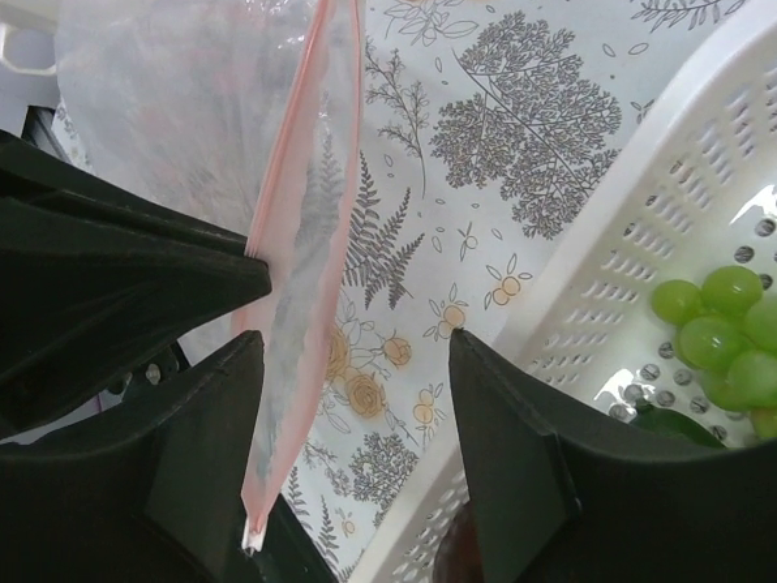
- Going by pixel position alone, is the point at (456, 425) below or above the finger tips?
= Below
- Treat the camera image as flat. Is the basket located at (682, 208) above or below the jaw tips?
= Above
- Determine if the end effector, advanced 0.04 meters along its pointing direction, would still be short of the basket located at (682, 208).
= Yes
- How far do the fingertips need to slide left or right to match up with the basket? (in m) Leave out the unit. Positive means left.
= -0.115
